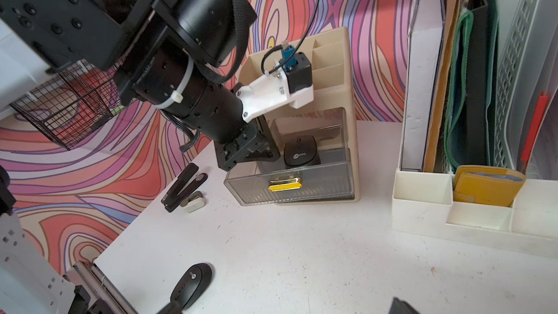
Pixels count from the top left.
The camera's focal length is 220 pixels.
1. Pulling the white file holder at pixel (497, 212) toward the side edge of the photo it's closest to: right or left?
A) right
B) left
A)
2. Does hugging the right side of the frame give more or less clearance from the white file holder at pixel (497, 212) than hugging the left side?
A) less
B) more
A)
